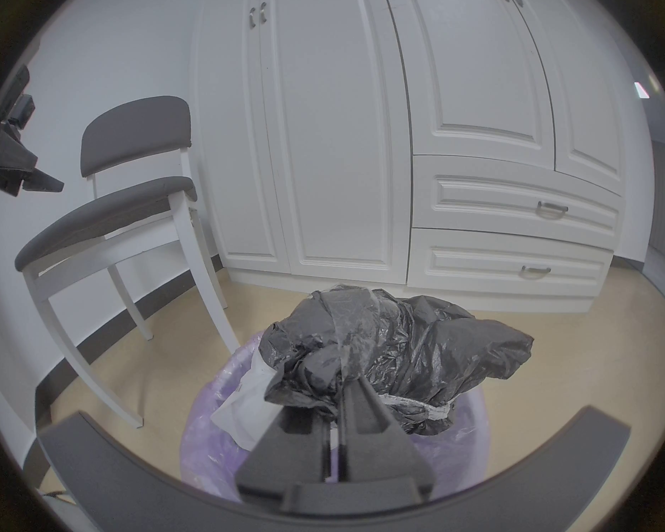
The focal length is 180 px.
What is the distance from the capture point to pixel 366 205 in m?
0.479

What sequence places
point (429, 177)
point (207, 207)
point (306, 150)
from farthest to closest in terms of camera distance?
point (207, 207) > point (306, 150) > point (429, 177)

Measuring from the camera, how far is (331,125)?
410 millimetres

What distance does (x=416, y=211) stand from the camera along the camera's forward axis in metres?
0.439

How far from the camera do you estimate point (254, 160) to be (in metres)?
0.522

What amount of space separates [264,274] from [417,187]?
631 mm

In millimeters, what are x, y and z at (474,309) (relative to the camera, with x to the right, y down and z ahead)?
(461, 139, 500)

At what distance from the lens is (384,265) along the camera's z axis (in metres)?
0.540

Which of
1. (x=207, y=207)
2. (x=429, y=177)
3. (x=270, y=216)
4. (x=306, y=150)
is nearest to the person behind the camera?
(x=429, y=177)

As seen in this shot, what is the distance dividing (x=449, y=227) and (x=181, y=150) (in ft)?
2.684

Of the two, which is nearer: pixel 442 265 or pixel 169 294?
pixel 442 265

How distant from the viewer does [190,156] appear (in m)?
0.592

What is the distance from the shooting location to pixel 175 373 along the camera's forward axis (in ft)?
1.206

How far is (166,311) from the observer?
63.8cm

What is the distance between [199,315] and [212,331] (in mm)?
145

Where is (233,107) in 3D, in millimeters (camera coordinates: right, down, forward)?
(-330, -532, 452)

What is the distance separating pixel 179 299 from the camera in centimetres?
71.8

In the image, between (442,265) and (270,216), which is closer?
(442,265)

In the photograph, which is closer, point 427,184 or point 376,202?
point 427,184

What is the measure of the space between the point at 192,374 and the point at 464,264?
80.4 centimetres

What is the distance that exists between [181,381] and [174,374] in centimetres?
4.6

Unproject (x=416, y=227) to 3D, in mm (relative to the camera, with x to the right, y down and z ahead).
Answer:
(220, -102, 457)

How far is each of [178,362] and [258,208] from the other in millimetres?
559
